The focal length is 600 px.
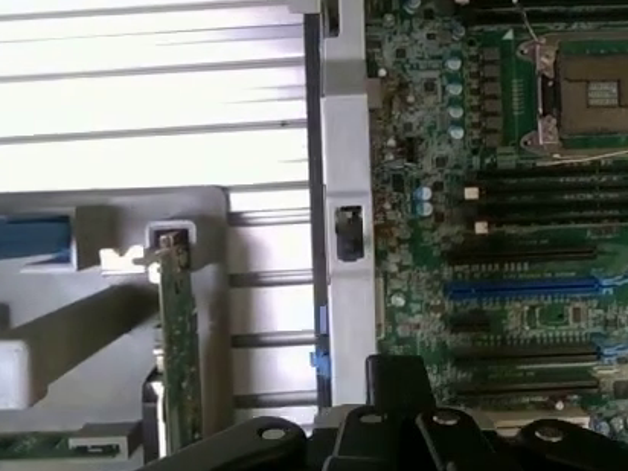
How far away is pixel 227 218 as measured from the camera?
0.391 m

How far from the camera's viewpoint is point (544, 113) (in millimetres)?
349

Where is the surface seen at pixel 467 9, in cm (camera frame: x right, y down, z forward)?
(9.2, -13.5, 34.5)

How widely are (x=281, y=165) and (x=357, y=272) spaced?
0.183m

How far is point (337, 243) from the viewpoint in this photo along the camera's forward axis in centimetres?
21.5

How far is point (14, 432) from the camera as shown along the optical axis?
1.314 feet

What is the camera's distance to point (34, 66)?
39.0cm

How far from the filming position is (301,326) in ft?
1.291

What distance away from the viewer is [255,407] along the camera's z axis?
39.9 centimetres

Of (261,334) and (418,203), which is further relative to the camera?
(261,334)

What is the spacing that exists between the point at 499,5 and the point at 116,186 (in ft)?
0.871

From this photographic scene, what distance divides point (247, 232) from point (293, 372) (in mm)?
95

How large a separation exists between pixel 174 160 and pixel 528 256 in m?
0.229

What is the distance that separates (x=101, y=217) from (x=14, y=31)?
0.444 ft

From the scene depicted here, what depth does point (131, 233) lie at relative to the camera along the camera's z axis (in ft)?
1.284

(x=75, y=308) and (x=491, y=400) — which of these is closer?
(x=75, y=308)

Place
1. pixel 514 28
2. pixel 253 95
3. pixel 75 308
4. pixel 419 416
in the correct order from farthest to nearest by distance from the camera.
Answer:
pixel 253 95 > pixel 514 28 > pixel 75 308 > pixel 419 416

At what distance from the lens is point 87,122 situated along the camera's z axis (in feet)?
1.284

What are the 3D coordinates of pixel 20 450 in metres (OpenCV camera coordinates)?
(-0.177, 0.130, 0.382)

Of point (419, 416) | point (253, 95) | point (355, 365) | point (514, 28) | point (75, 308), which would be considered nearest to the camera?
point (419, 416)

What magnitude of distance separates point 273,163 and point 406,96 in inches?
3.73

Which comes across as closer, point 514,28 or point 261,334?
point 514,28

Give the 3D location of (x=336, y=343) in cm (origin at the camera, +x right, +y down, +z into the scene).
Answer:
(0.8, 3.8, 21.8)
